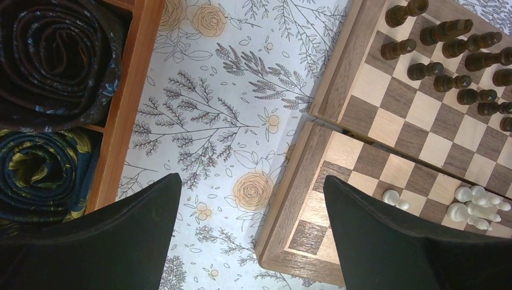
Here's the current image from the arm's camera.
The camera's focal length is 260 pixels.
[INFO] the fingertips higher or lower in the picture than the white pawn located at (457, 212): higher
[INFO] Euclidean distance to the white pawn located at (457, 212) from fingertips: 0.243 metres
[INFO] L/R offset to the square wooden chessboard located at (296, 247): 0.039 metres to the right
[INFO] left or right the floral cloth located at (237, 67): left
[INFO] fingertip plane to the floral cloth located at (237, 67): 0.123 metres
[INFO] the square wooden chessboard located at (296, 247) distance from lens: 0.245 metres
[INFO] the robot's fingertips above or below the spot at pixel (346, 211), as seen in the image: above
